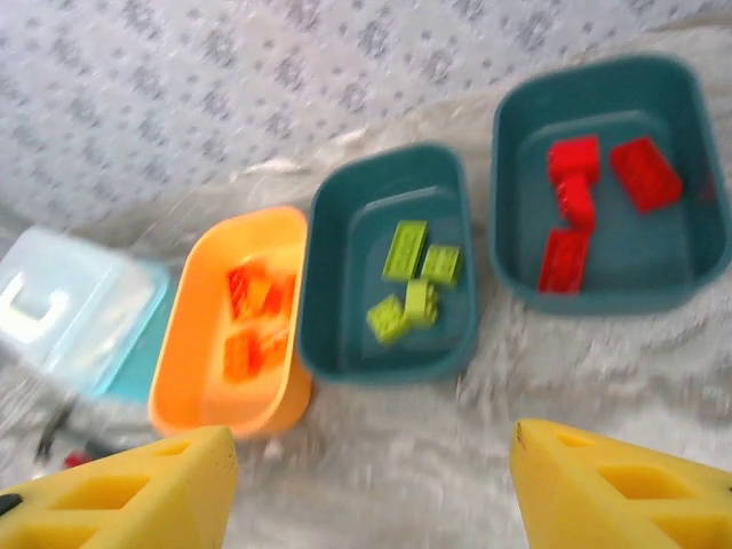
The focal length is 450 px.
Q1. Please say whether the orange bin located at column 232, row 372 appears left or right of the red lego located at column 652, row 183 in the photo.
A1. Left

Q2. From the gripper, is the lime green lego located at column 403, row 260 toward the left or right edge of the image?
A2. Right

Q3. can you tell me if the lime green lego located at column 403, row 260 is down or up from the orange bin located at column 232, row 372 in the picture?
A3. Up

